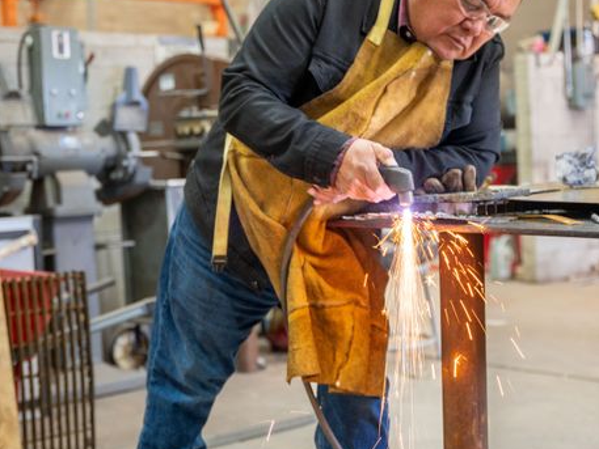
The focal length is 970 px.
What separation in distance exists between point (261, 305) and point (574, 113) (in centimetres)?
601

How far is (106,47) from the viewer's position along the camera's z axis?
6282 mm

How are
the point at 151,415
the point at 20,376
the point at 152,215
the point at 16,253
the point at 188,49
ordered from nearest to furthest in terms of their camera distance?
the point at 151,415 → the point at 20,376 → the point at 16,253 → the point at 152,215 → the point at 188,49

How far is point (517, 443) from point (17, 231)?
98.4 inches

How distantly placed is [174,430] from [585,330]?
12.4ft

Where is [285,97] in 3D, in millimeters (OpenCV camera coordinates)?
(-28, -245, 1871)

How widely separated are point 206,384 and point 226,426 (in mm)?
1733

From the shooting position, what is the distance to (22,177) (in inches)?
183

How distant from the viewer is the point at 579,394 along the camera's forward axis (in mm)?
3971

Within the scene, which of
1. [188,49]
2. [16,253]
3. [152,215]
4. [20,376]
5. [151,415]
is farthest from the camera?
[188,49]

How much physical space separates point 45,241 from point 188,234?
303cm

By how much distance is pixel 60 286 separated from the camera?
3.34m

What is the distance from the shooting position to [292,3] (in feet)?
6.05

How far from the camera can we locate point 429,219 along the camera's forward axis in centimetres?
168

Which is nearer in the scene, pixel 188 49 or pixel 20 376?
pixel 20 376

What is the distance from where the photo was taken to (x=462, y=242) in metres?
1.69

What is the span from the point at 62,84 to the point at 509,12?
3.35 metres

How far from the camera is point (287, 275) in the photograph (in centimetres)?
181

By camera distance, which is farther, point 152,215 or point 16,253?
point 152,215

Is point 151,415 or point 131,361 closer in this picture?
point 151,415

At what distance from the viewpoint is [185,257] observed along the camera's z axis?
6.84ft

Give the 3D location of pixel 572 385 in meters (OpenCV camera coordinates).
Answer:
(1.17, 0.69, 4.13)

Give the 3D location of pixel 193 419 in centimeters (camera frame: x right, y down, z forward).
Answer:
(-22, 41, 207)
